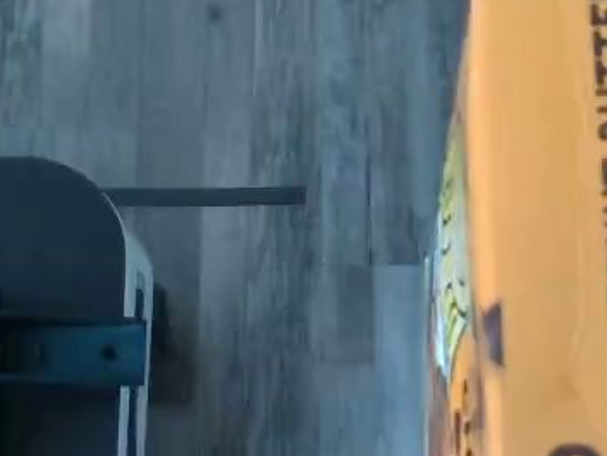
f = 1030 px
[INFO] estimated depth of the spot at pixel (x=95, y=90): 1.099 m
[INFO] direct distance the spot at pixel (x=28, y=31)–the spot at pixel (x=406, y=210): 0.428 m
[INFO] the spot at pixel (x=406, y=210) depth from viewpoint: 1.047 m
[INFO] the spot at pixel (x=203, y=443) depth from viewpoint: 0.990 m
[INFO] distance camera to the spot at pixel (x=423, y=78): 1.086 m
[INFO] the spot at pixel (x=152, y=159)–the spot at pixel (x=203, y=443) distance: 0.290 m
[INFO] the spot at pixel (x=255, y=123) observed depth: 1.079 m
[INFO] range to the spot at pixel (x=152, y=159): 1.074 m
